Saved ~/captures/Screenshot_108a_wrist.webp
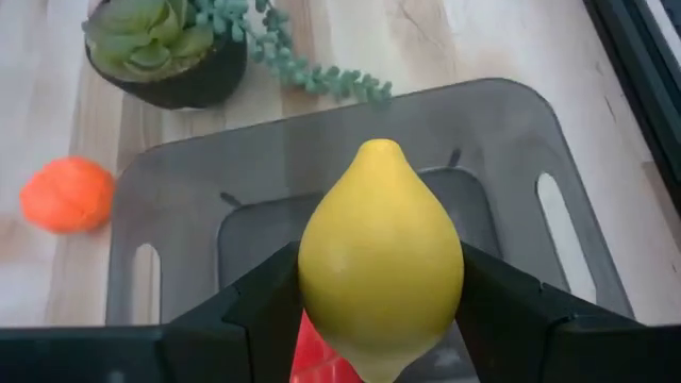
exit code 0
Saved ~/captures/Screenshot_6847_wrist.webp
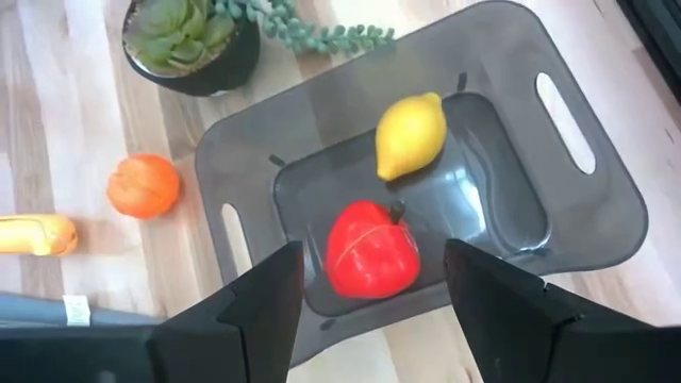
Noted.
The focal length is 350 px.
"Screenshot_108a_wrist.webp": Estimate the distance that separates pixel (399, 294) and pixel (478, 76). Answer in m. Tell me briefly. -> The distance from pixel (399, 294) to pixel (478, 76) is 0.212 m.
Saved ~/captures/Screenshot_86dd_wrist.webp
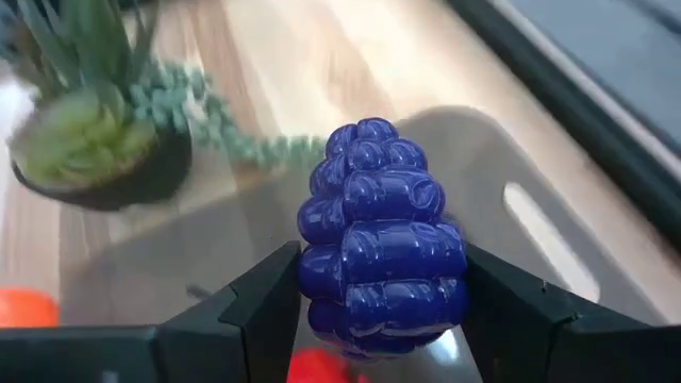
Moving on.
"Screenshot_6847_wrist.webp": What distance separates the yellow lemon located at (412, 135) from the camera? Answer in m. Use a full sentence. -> Relative to the camera, the yellow lemon located at (412, 135) sits at a depth of 0.212 m.
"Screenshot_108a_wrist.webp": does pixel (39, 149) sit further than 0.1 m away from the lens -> yes
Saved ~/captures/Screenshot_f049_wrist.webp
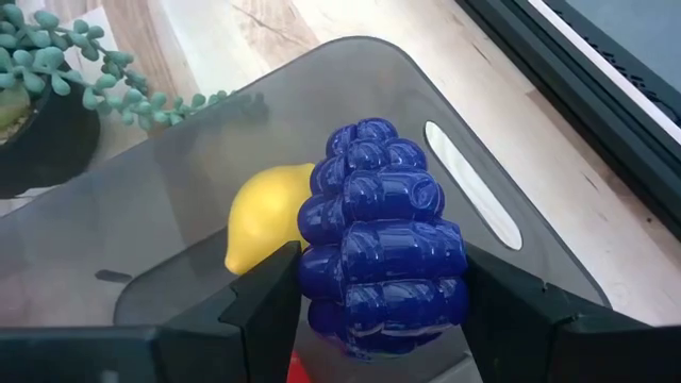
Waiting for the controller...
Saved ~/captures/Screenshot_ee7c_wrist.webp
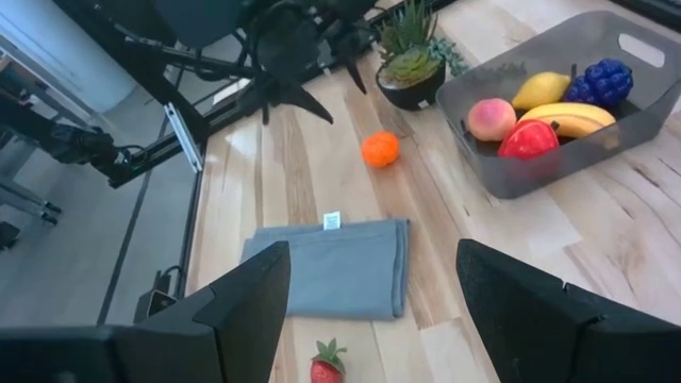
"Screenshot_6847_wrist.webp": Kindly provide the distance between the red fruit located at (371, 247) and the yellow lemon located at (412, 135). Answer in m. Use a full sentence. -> The distance separating the red fruit located at (371, 247) and the yellow lemon located at (412, 135) is roughly 0.073 m.
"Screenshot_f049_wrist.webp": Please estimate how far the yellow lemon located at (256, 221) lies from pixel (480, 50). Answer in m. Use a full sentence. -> The yellow lemon located at (256, 221) and pixel (480, 50) sit about 0.178 m from each other.
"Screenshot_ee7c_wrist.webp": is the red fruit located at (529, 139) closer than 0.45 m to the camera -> yes
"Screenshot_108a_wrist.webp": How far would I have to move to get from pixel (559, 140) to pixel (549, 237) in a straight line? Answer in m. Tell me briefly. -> The distance separating pixel (559, 140) and pixel (549, 237) is roughly 0.045 m.
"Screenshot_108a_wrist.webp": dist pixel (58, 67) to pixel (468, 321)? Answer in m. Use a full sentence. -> Pixel (468, 321) lies at a distance from pixel (58, 67) of about 0.379 m.
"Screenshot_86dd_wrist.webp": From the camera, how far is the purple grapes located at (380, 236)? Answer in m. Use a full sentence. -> The distance between the lens and the purple grapes located at (380, 236) is 0.080 m.
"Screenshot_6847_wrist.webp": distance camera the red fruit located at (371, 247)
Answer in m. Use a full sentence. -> In camera coordinates, the red fruit located at (371, 247) has a depth of 0.193 m.
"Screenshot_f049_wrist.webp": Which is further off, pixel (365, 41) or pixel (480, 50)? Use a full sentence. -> Of the pair pixel (365, 41) and pixel (480, 50), the one farther out is pixel (480, 50).
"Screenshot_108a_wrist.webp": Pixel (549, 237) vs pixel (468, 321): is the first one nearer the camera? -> no
